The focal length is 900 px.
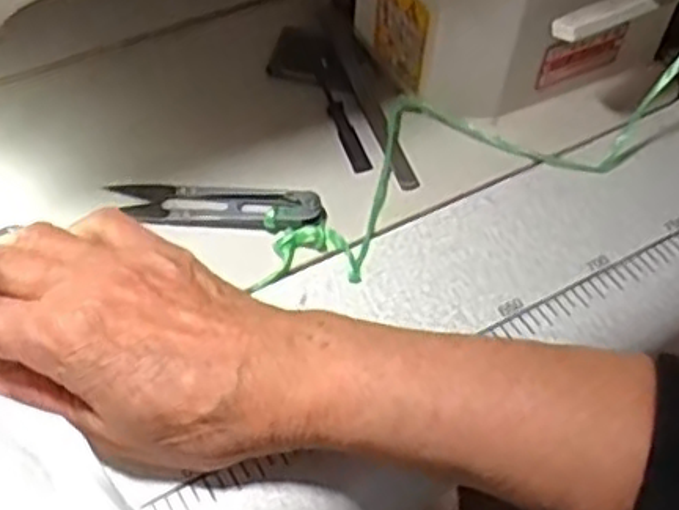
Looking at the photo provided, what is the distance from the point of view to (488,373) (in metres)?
0.311

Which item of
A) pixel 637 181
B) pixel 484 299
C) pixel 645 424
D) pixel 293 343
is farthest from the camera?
pixel 637 181

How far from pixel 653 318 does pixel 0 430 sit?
270 mm

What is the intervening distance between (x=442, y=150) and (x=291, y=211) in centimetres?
8.8

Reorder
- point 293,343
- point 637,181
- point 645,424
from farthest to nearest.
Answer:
point 637,181 → point 293,343 → point 645,424

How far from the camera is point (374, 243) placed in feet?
1.331

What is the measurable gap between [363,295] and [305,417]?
0.090 meters

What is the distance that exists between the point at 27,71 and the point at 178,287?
7.67 inches

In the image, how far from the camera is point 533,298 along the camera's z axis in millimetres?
393

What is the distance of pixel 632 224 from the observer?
1.368ft

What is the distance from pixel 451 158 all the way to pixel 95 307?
7.79 inches

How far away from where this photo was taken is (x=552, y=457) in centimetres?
29.5

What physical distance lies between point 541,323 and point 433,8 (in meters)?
0.151

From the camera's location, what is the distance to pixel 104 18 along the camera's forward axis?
479mm

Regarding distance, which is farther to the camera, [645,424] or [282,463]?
[282,463]

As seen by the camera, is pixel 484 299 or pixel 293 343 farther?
pixel 484 299

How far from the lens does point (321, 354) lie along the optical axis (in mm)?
319

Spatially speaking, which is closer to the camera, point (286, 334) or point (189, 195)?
point (286, 334)

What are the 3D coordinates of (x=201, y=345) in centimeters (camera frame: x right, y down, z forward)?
(-4.9, 3.2, 32.0)

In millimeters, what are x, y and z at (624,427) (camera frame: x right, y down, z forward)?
(93, 56, 293)

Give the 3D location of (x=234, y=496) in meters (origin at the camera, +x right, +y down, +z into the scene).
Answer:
(-0.039, 0.089, 0.332)

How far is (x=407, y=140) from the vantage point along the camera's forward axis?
447 mm

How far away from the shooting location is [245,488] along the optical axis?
0.334m
